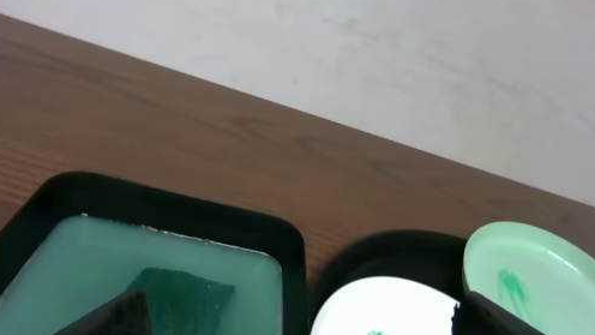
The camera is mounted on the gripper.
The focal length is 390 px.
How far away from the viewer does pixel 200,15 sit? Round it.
53 centimeters, roughly.
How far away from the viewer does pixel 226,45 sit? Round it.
55 centimeters, roughly.
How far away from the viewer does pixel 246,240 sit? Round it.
32 centimeters, roughly.
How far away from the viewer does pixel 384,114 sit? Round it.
61 centimeters, roughly.
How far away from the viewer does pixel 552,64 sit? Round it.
57 centimeters, roughly.
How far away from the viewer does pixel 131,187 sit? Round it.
29 centimeters, roughly.
